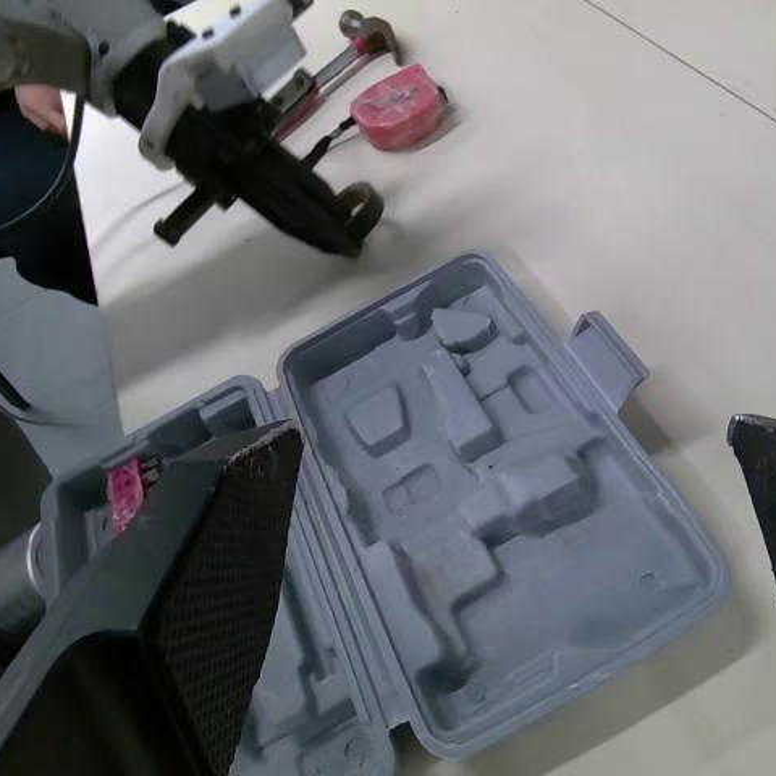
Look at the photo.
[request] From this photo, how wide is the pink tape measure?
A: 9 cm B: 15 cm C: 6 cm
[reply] C: 6 cm
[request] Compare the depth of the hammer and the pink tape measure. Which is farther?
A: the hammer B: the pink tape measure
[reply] A: the hammer
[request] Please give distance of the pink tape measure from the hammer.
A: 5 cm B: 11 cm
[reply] B: 11 cm
